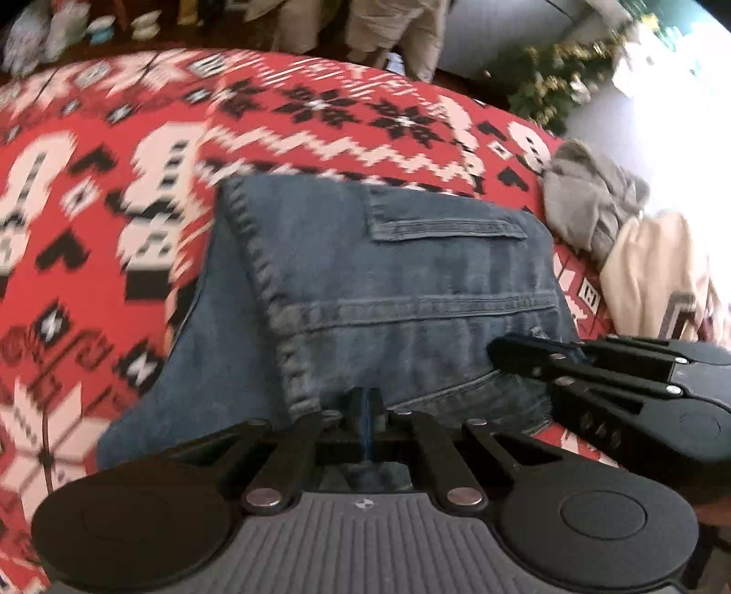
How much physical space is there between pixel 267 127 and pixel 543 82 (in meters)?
1.333

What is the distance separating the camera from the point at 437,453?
0.245 ft

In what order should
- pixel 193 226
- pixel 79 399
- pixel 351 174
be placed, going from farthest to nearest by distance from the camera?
1. pixel 351 174
2. pixel 193 226
3. pixel 79 399

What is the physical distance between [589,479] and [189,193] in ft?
0.778

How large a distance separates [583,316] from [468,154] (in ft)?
0.620

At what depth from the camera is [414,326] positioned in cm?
17.2

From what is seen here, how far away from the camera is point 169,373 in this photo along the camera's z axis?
13.7cm

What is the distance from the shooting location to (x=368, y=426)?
0.103 metres

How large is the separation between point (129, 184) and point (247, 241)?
0.108 metres

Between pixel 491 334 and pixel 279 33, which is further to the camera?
pixel 279 33

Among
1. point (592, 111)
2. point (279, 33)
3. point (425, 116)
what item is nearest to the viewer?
point (425, 116)

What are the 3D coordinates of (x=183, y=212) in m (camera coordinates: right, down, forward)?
(-0.112, -0.066, 0.182)

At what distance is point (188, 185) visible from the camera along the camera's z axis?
18.8cm

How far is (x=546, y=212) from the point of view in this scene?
0.948 feet

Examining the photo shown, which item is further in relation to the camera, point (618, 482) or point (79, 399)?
point (79, 399)

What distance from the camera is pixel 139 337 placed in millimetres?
153

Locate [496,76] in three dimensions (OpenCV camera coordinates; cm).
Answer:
(59.0, -108.8, 115.7)

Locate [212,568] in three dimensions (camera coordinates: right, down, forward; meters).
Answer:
(-0.023, 0.037, 0.037)

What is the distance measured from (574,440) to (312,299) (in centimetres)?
23.3

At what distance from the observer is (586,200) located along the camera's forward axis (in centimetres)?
27.3

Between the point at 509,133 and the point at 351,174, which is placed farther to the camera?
the point at 509,133

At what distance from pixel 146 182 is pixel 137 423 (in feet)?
0.504

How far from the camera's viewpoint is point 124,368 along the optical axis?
5.74 inches
